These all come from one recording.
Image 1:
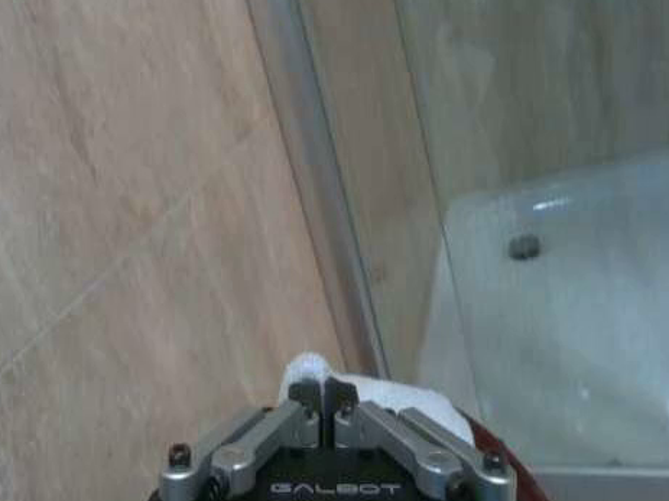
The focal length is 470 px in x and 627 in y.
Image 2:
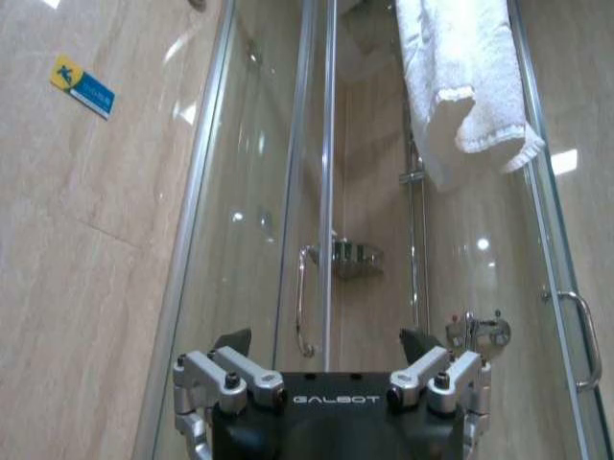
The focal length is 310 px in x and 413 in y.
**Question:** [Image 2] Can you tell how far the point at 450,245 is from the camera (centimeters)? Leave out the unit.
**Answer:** 121.4

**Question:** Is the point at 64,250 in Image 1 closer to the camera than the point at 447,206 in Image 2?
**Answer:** Yes

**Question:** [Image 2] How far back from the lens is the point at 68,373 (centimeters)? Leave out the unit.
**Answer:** 61.4

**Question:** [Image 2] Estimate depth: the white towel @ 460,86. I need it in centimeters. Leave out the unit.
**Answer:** 45.3

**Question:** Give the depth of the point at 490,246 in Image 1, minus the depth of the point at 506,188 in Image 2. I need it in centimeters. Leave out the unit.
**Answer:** -69.4

